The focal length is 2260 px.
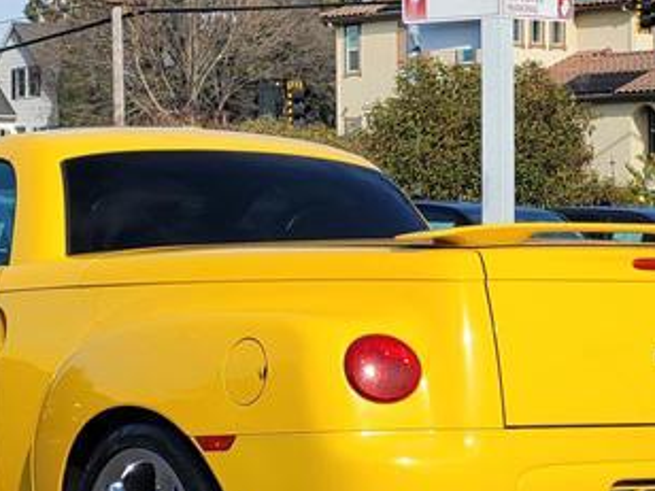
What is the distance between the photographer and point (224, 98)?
71880 millimetres

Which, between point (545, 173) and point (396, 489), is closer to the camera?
point (396, 489)

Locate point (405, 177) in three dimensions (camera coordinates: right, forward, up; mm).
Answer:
(1635, 47708, 1433)

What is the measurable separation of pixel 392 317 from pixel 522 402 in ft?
1.34

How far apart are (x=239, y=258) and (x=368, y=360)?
637 millimetres

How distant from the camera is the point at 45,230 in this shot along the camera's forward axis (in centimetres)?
711

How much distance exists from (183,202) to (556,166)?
145ft

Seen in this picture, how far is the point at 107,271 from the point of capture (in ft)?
21.7

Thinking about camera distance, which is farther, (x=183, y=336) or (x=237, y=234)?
(x=237, y=234)

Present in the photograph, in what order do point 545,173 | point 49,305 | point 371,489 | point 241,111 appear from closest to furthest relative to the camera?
1. point 371,489
2. point 49,305
3. point 545,173
4. point 241,111

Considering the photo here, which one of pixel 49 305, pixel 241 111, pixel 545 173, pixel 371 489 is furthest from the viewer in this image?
pixel 241 111

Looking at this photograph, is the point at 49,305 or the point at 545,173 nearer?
the point at 49,305

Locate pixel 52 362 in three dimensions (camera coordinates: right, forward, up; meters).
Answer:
(-0.81, 6.64, -0.35)

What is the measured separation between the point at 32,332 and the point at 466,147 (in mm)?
40693

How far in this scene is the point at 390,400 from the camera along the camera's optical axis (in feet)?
18.9

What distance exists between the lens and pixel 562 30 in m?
73.8

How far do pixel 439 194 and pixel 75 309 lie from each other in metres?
40.9

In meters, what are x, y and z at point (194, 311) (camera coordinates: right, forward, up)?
(-0.37, 6.21, -0.18)

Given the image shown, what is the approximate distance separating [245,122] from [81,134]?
58.4 meters

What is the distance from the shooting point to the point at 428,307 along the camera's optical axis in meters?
5.88

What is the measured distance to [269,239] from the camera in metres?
7.42

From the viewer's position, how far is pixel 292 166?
7759 millimetres

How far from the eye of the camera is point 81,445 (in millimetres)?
6520
